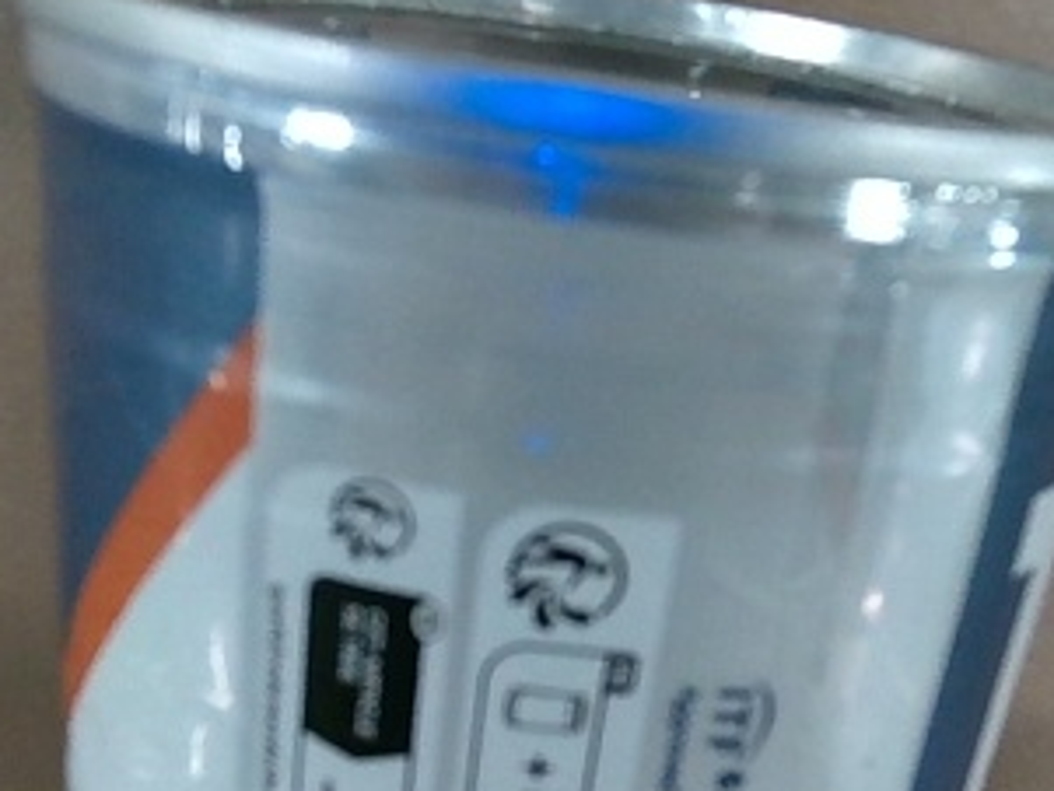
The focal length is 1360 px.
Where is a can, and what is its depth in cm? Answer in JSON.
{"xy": [579, 376], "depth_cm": 6.8}
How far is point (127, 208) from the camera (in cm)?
7.3
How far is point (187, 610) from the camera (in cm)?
7.8
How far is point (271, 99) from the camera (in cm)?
6.6
